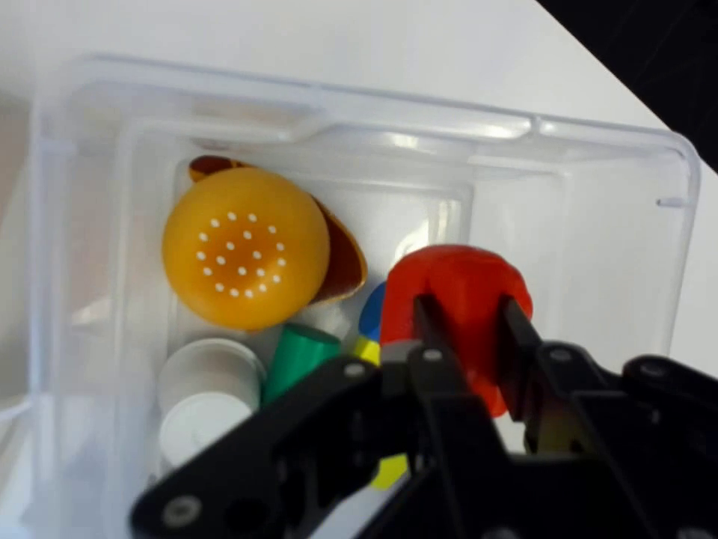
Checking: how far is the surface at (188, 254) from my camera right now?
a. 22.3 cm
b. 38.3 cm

a. 22.3 cm

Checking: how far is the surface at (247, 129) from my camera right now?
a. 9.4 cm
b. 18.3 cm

b. 18.3 cm

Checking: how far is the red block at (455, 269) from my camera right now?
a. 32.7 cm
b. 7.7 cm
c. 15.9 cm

c. 15.9 cm

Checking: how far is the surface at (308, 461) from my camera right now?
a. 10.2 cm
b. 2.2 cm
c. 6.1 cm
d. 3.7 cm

a. 10.2 cm

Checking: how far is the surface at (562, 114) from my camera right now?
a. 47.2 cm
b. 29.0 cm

b. 29.0 cm

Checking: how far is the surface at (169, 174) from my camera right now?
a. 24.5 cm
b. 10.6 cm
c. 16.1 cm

a. 24.5 cm

